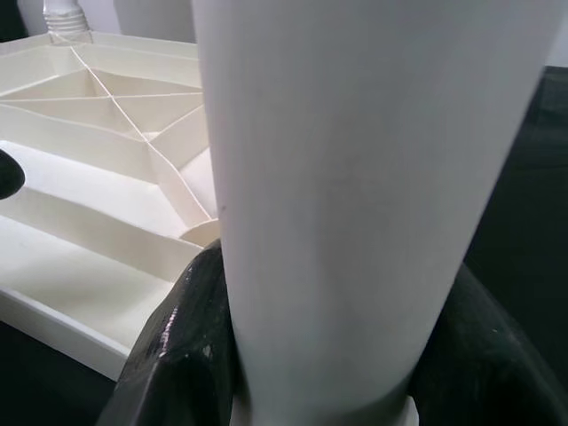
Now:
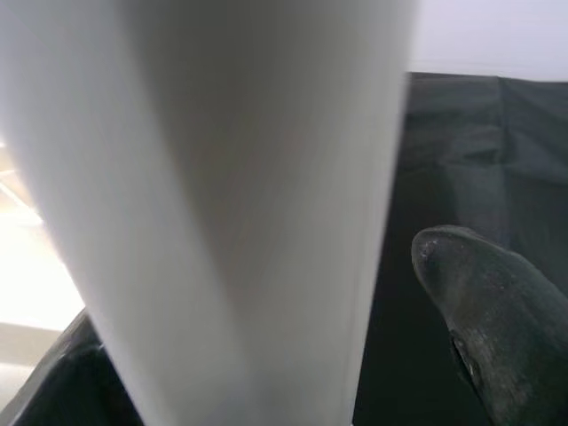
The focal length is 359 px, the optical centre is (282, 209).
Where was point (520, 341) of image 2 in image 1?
on the gripper
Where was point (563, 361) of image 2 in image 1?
on the gripper
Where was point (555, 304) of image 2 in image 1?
on the gripper
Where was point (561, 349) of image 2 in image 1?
on the gripper
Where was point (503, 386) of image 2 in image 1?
on the gripper
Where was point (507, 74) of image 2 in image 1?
out of view
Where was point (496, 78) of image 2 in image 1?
out of view
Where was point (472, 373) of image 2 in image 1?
on the gripper
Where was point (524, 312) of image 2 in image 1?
on the gripper
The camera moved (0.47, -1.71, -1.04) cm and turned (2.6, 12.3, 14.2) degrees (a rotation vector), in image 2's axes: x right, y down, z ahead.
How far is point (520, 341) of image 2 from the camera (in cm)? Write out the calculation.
In image 1: it moves with the camera, so can't triangulate
Depth ~ 6.2 cm
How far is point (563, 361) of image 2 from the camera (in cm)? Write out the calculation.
In image 1: it moves with the camera, so can't triangulate
Depth ~ 5.4 cm
